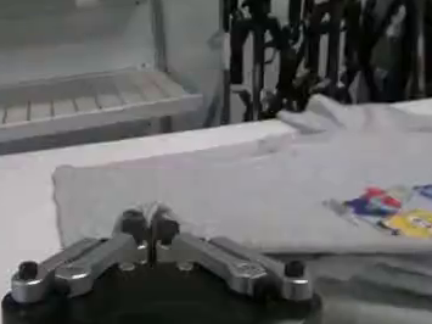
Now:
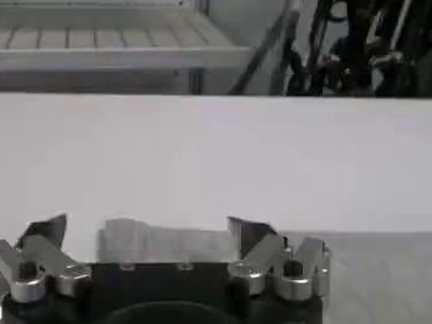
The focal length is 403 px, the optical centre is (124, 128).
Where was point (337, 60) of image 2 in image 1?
[276, 93]
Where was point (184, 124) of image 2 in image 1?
[145, 155]
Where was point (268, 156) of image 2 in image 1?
[202, 165]
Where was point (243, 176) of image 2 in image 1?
[184, 179]
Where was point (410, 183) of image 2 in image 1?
[295, 167]
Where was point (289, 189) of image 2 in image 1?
[214, 182]
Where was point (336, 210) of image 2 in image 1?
[243, 189]
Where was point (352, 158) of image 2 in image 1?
[259, 158]
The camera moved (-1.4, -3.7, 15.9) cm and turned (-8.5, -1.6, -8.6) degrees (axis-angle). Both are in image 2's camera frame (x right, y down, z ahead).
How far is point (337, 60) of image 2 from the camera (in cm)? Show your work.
In image 1: (276, 93)
Lens distortion: small
With the camera's turn undone = (276, 93) rotated by (8.5, 1.6, 8.6) degrees = (300, 56)
Parallax in x = 300 - 337 = -37 px
Pixels from centre = 300 - 124 = 176 px
Depth = (focal length * move right - pixels from centre * move ahead) / parallax = (403 * (-1.4) - 176 * 15.9) / (-37) = (-564.2 - 2798.4) / (-37) = -3362.6 / (-37) = 90.9 cm
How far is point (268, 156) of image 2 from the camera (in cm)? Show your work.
In image 1: (202, 165)
Lens distortion: small
With the camera's turn undone = (202, 165) rotated by (8.5, 1.6, 8.6) degrees = (211, 117)
Parallax in x = 211 - 268 = -57 px
Pixels from centre = 211 - 124 = 87 px
Depth = (focal length * move right - pixels from centre * move ahead) / parallax = (403 * (-1.4) - 87 * 15.9) / (-57) = (-564.2 - 1383.3) / (-57) = -1947.5 / (-57) = 34.2 cm
